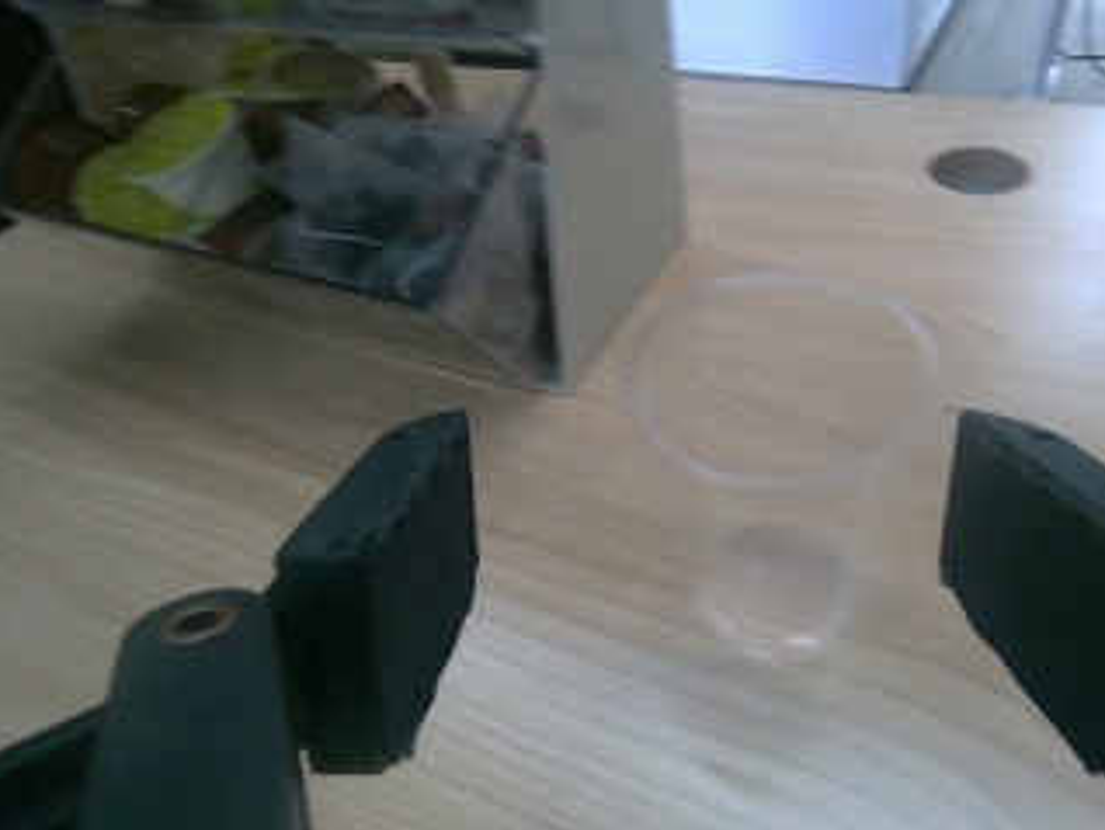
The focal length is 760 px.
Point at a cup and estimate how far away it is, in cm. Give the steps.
Location: (787, 366)
Opposite edges: (706, 613), (817, 280)
Apparent span = √((817 - 706)² + (613 - 280)²) = 351 px
Real span ≈ 9.8 cm
Distance = focal length · real span / apparent span = 760 · 9.8 / 351 = 21.2 cm
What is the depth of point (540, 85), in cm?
24.3
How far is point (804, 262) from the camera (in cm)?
35.4
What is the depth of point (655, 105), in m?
0.315
